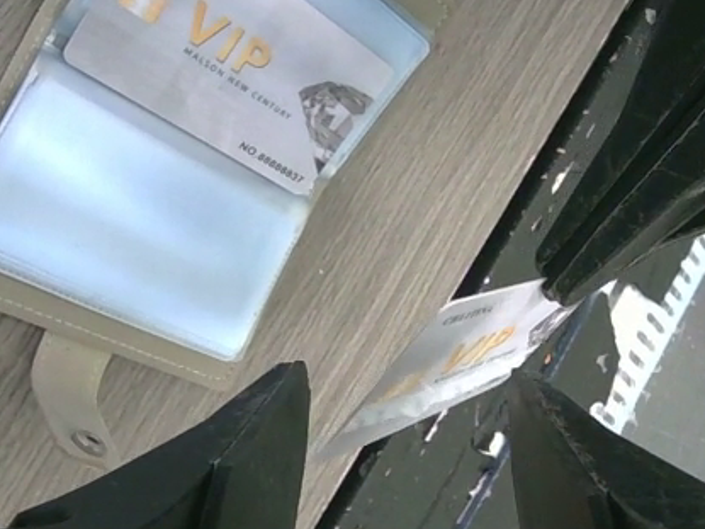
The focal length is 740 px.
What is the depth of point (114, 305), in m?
0.226
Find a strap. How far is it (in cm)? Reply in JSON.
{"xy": [70, 366], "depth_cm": 22.8}
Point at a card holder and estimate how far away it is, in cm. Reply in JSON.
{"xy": [114, 227], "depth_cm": 22.1}
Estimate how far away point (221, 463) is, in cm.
9.1
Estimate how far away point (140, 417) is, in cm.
24.4
